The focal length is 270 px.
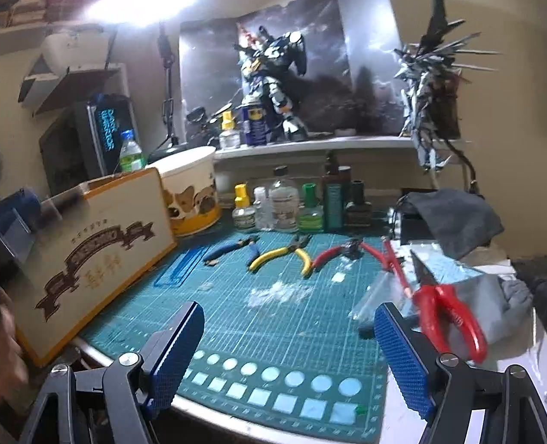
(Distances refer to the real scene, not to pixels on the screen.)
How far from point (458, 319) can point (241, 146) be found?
1.701ft

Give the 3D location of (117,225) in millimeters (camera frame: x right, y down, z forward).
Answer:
(-230, 2, 344)

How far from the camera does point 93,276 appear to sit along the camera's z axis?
29.8cm

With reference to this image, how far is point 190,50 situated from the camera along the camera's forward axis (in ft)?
1.874

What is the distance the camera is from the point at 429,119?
36.3 cm

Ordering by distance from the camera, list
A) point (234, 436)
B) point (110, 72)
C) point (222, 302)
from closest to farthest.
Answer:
point (234, 436), point (222, 302), point (110, 72)

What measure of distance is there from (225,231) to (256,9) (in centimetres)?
60.0

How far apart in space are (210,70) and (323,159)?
1.238ft

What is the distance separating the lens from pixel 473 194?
1.002ft

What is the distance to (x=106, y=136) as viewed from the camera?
63.5 cm

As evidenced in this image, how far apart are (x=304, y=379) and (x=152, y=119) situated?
84.3 cm

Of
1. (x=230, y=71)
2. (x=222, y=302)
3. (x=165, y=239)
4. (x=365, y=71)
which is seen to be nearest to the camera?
(x=222, y=302)

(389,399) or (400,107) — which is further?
(400,107)

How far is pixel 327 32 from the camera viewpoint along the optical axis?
512mm

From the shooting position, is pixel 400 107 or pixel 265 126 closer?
pixel 400 107

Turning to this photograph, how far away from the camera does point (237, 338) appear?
0.240 m

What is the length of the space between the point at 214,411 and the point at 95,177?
730 millimetres

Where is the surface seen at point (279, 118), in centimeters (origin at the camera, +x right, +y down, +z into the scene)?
(1.1, -22.0, 53.8)

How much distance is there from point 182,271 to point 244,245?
0.368ft

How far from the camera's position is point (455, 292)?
0.207 m

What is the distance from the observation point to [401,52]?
32.6 cm

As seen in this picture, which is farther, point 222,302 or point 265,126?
point 265,126

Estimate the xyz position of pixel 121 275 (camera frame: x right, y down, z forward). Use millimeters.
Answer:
(-229, 77, 347)
